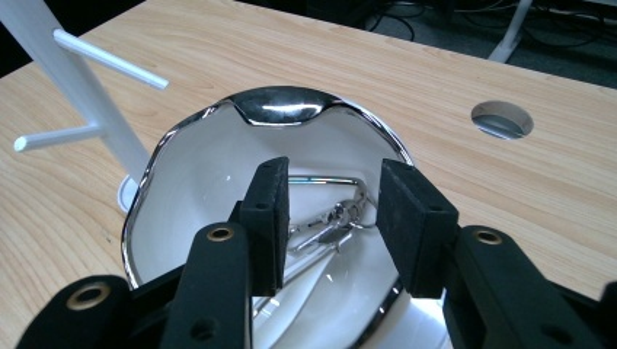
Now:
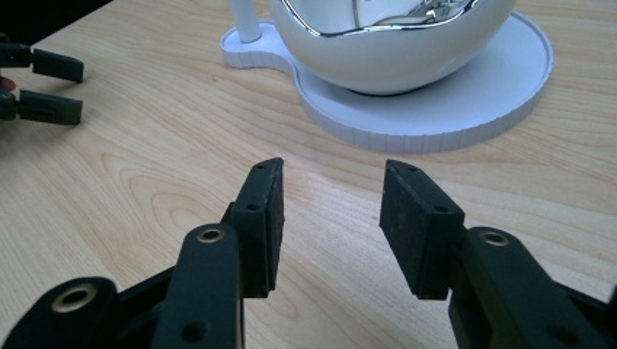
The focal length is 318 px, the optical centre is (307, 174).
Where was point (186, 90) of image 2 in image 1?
[73, 253]
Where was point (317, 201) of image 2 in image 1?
out of view
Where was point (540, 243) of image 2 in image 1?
out of view
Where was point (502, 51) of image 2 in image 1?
hidden
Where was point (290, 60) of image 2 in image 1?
hidden
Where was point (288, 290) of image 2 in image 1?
out of view
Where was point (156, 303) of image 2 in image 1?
on the gripper
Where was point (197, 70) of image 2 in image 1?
[91, 217]
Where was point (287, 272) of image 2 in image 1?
out of view
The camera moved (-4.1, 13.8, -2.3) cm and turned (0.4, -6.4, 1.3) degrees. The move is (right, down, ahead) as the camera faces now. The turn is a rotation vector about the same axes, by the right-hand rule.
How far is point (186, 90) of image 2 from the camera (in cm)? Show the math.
Match in image 1: (73, 253)
Lens distortion: small
Corrected for the turn = (73, 253) rotated by (-0.4, 6.4, -1.3) degrees = (125, 254)
Parallax in y = 254 − 90 = 164 px
Pixels from centre = 254 − 174 = 80 px
Depth = (focal length × move down − pixels from centre × move ahead) / parallax = (318 × 13.8 − 80 × (-2.3)) / 164 = (4388.4 − (-184)) / 164 = 4572.4 / 164 = 27.9 cm
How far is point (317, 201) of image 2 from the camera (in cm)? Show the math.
Match in image 1: out of view, so can't triangulate
Depth by eye ≈ 17.7 cm
